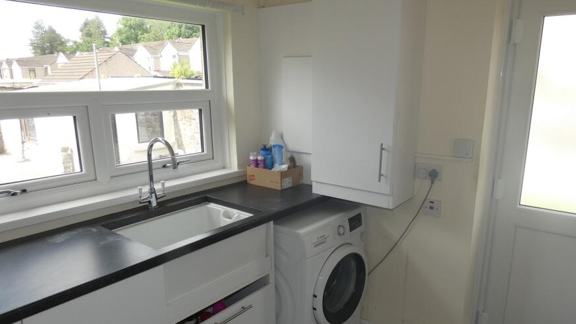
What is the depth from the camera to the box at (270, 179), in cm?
252.6
